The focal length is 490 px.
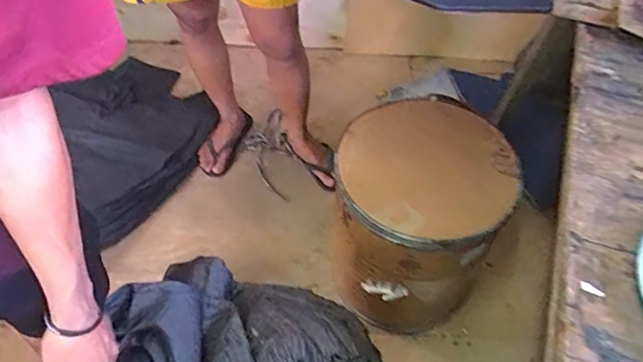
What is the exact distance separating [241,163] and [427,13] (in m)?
0.98

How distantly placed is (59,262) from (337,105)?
55.56 inches

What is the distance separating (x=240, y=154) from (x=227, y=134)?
73 mm

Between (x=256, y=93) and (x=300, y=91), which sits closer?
(x=300, y=91)

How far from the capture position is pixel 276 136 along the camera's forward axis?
1.67 metres

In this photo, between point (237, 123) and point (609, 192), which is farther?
point (237, 123)

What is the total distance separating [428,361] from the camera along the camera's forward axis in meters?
1.18

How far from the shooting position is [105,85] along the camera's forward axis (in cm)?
153.2

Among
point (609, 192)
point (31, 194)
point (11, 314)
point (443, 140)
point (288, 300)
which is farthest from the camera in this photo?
point (443, 140)

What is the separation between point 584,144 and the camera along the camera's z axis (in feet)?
1.79

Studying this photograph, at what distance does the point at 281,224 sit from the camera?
1456 millimetres

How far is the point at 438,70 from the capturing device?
1.83 metres

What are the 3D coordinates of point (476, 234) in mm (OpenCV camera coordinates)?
(285, 98, 906)

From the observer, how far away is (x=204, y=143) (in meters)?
1.57

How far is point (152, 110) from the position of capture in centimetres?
157.1

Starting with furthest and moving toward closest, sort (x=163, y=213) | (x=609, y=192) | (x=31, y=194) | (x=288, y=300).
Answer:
(x=163, y=213) → (x=288, y=300) → (x=609, y=192) → (x=31, y=194)

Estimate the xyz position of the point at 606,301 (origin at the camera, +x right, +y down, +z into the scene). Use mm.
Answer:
(254, 108, 441)

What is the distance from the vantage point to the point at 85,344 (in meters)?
0.55

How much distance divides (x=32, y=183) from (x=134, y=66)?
1433 millimetres

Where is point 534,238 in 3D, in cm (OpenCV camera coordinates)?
(57.9, 15.6, 134.4)

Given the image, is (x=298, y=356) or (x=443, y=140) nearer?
(x=298, y=356)

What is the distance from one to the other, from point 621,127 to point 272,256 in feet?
3.25

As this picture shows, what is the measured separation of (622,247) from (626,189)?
2.93 inches
